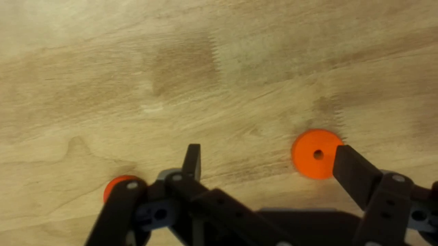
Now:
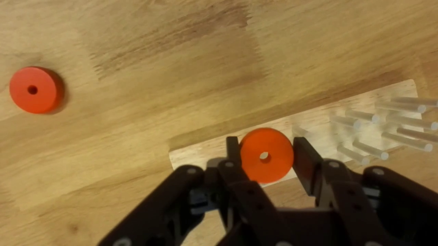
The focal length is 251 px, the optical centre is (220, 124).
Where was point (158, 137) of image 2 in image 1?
out of view
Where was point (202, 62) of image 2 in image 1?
[289, 198]
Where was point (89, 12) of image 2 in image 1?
[186, 133]
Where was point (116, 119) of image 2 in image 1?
hidden
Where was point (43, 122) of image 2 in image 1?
hidden
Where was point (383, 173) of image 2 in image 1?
on the gripper
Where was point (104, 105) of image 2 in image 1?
hidden
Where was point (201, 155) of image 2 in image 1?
out of view
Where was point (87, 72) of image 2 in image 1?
hidden
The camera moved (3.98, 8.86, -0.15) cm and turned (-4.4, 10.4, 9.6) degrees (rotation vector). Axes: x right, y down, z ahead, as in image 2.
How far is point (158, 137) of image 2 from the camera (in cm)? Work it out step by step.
Match in image 1: out of view, so can't triangulate
Estimated depth ≈ 21.6 cm
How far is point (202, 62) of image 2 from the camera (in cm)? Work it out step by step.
Match in image 1: (289, 198)
Lens distortion: small
Without the rotation = (289, 198) rotated by (4.4, -10.4, -9.6) degrees = (250, 167)
Parallax in y = 167 - 62 = 105 px
Pixels from centre = 167 - 124 = 43 px
Depth = (focal length * move down - pixels from centre * move ahead) / parallax = (251 * 8.86 - 43 * (-0.15)) / 105 = (2223.86 - (-6.45)) / 105 = 2230.31 / 105 = 21.2 cm
